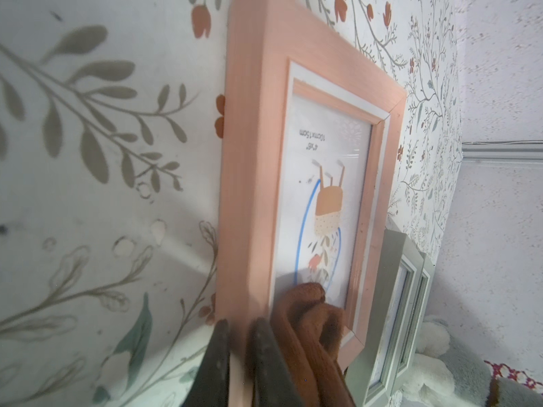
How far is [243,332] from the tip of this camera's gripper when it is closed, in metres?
0.012

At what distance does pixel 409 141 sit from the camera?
294 millimetres

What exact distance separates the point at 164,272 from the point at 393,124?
0.552 ft

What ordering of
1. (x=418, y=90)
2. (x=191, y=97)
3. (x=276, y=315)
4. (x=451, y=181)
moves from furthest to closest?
(x=451, y=181)
(x=418, y=90)
(x=276, y=315)
(x=191, y=97)

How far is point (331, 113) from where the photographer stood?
4.83 inches

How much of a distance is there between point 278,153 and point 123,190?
5.3cm

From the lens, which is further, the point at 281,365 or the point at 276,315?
the point at 276,315

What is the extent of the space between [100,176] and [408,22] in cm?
28.6

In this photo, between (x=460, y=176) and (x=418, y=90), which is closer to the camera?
(x=418, y=90)

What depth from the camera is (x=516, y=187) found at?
2.051ft

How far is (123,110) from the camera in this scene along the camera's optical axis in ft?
0.201

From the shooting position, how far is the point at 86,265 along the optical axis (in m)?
0.060

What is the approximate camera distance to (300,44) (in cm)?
8.6

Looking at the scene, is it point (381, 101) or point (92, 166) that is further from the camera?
point (381, 101)

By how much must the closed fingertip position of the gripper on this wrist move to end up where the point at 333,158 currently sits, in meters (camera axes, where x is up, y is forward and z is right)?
(0.073, 0.035, 0.044)

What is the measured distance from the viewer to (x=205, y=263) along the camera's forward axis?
90mm

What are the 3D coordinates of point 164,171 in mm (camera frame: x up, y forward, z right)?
(10, 73, -36)

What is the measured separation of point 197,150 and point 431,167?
0.415m

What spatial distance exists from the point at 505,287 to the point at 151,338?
767 millimetres

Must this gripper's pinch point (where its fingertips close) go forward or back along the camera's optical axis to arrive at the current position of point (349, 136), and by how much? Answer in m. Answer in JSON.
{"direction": "forward", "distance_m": 0.046}

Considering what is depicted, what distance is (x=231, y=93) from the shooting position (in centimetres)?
8.3

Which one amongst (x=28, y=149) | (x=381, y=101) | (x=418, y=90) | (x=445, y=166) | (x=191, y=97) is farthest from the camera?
(x=445, y=166)

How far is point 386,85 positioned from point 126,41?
144 millimetres

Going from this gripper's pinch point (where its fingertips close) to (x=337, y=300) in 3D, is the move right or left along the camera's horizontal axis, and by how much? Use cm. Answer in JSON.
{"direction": "right", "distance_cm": 5.6}

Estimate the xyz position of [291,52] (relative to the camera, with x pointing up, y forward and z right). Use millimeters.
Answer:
(51, 83, 6)

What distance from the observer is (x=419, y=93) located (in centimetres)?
28.9

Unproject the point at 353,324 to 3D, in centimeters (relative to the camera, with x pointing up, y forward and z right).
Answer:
(-8.4, 17.8, 5.9)
